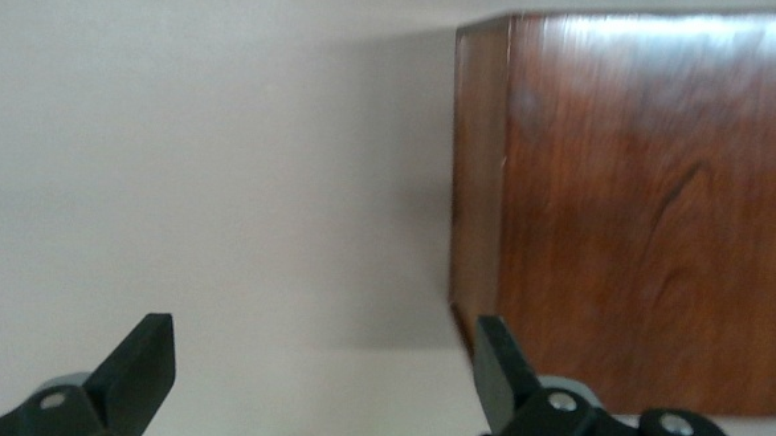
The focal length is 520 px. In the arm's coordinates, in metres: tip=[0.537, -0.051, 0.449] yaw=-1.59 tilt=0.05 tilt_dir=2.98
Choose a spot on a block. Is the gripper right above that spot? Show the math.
Block: at (615, 172)
Going straight down, the gripper lands at: (350, 147)
Error right in the picture ≈ 0.214 m
Error up in the picture ≈ 0.005 m, after correcting for the viewing angle (in raw pixels, the point is below the landing spot)
Picture right, in the arm's axes = (cos(yaw), sin(yaw)) = (cos(-1.59), sin(-1.59)) = (-0.019, -1.000)
Picture up, in the arm's axes = (-sin(yaw), cos(yaw)) = (1.000, -0.019)
Move = error right · picture right + error up · picture up = 0.214 · (-0.019, -1.000) + 0.005 · (1.000, -0.019) = (0.001, -0.214) m
Goal = tip + move = (0.537, -0.051) + (0.001, -0.214) = (0.538, -0.265) m
Length of the move = √(0.001² + (-0.214)²) = 0.214 m
Lined up (within 0.02 m)? 0.214 ≥ 0.02, so no
